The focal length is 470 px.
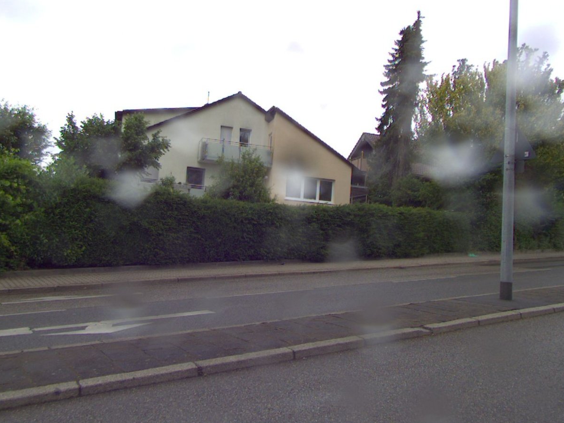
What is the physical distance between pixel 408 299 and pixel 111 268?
896cm

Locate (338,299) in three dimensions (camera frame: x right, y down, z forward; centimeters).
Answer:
(108, 167, 939)

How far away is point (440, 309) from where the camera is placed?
25.8ft

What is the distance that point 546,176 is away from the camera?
30.4 m

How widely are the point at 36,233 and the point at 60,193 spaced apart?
1.32 meters

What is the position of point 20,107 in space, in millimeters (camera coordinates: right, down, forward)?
(-9231, -3570, 15476)

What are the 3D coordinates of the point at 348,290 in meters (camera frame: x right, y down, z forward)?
(1.45, 1.70, 10.70)

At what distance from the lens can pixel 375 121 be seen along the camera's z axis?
34.9 metres

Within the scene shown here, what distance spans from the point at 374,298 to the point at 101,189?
337 inches

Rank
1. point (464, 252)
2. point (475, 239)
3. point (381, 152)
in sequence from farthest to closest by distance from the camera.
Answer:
point (381, 152), point (475, 239), point (464, 252)

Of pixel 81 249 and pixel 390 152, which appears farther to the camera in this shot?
pixel 390 152

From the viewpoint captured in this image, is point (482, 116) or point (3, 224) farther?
point (482, 116)

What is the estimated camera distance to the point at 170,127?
28266 mm

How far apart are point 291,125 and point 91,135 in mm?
12272

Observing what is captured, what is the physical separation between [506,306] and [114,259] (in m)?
10.4

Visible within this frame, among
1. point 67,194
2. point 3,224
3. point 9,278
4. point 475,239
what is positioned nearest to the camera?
point 9,278

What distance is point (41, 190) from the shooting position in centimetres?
1249

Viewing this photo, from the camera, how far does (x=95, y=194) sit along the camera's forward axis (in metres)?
13.4

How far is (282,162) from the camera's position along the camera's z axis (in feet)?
95.4

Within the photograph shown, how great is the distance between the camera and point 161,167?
2791cm

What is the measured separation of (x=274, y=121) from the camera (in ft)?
95.4

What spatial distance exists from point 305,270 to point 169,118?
1654cm

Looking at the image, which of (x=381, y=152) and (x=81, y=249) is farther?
(x=381, y=152)
